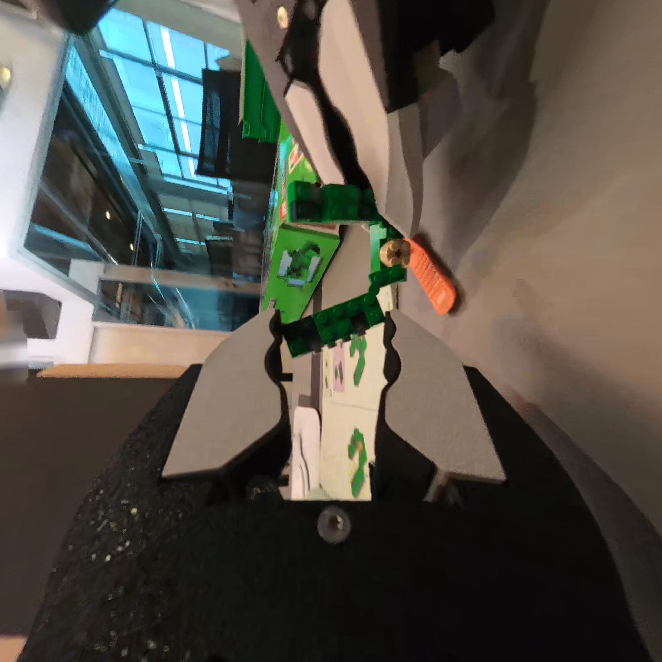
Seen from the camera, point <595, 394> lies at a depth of 9.0 cm.
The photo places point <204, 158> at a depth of 113.6 cm.
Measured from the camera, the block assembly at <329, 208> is 12.8 cm away.
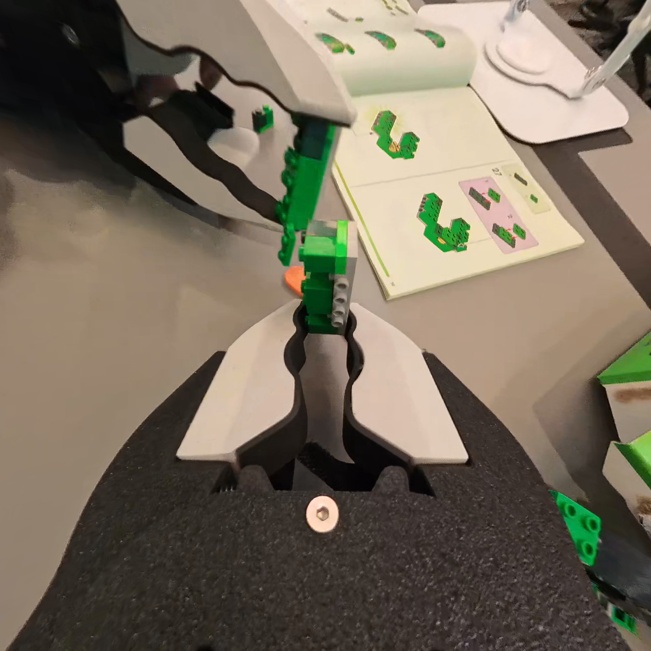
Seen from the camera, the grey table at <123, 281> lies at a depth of 16.6 cm.
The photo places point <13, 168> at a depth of 18.3 cm.
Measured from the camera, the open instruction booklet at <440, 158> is 23.6 cm away.
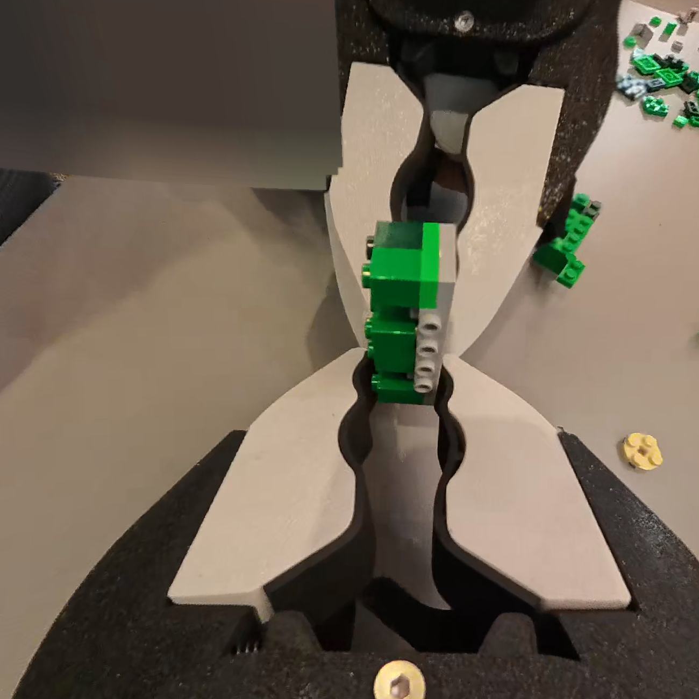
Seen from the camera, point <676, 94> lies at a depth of 32.3 cm.
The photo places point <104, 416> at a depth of 16.7 cm.
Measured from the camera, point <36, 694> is 5.4 cm away.
